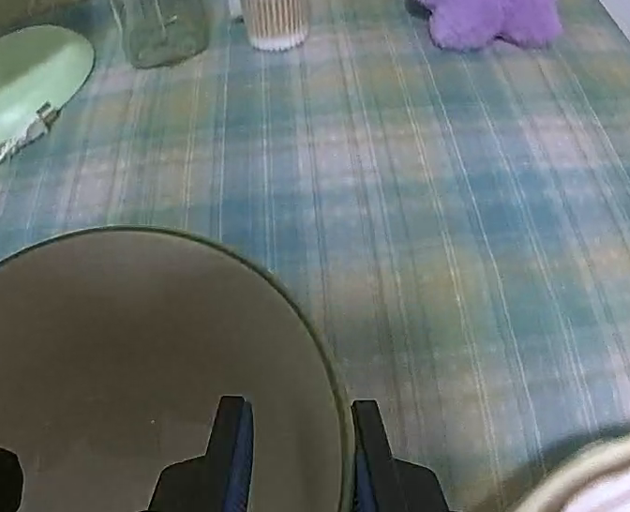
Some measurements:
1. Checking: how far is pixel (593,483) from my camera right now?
20.3 cm.
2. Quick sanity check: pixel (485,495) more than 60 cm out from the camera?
No.
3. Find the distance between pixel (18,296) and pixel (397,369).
20.7 cm.
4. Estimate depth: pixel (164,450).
14.8 cm.
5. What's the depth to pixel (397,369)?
29.9 cm.
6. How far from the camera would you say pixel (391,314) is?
31.8 cm.
